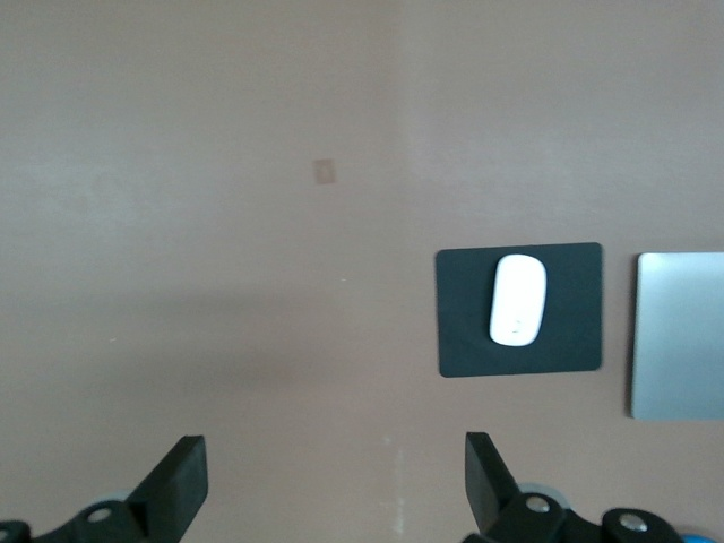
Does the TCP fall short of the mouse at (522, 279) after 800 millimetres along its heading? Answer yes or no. No.
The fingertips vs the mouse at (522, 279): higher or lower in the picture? Lower.
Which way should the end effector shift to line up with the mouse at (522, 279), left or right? Right.
